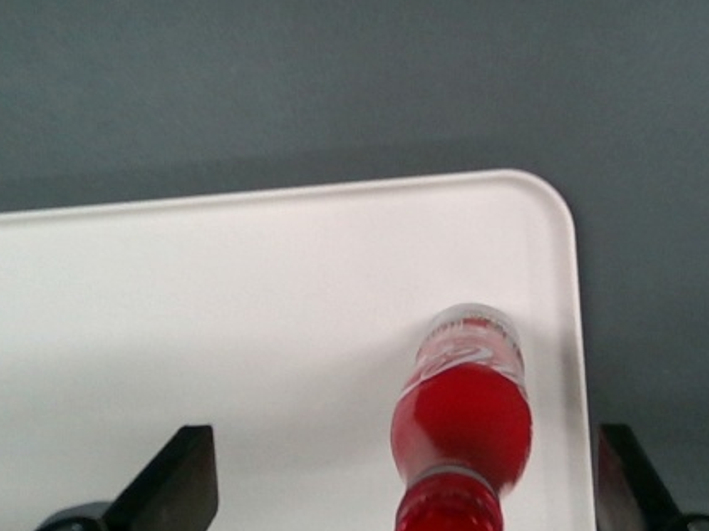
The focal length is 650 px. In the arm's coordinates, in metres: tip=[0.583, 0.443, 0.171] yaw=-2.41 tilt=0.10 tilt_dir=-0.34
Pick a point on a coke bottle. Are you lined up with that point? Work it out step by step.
Coke bottle: at (461, 456)
Going straight down, the gripper lands at: (441, 302)
Error right in the image ≈ 0.013 m
Error up in the image ≈ -0.021 m
Image right, in the arm's axes = (cos(yaw), sin(yaw)) = (cos(-2.41), sin(-2.41)) = (-0.744, -0.668)
Image up, in the arm's axes = (-sin(yaw), cos(yaw)) = (0.668, -0.744)
Move = error right × image right + error up × image up = 0.013 × (-0.744, -0.668) + (-0.021) × (0.668, -0.744) = (-0.024, 0.007) m
Goal = tip + move = (0.583, 0.443) + (-0.024, 0.007) = (0.559, 0.450) m
Length of the move = √((-0.024)² + 0.007²) = 0.025 m
Lined up (within 0.02 m)? 0.025 ≥ 0.02, so no
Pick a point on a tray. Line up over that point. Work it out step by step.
Tray: at (150, 334)
Going straight down, the gripper lands at: (441, 302)
Error right in the image ≈ -0.159 m
Error up in the image ≈ -0.015 m
Image right, in the arm's axes = (cos(yaw), sin(yaw)) = (cos(-2.41), sin(-2.41)) = (-0.744, -0.668)
Image up, in the arm's axes = (-sin(yaw), cos(yaw)) = (0.668, -0.744)
Move = error right × image right + error up × image up = -0.159 × (-0.744, -0.668) + (-0.015) × (0.668, -0.744) = (0.108, 0.117) m
Goal = tip + move = (0.583, 0.443) + (0.108, 0.117) = (0.691, 0.560) m
Length of the move = √(0.108² + 0.117²) = 0.159 m
Lined up to begin with (within 0.02 m)? 0.159 ≥ 0.02, so no
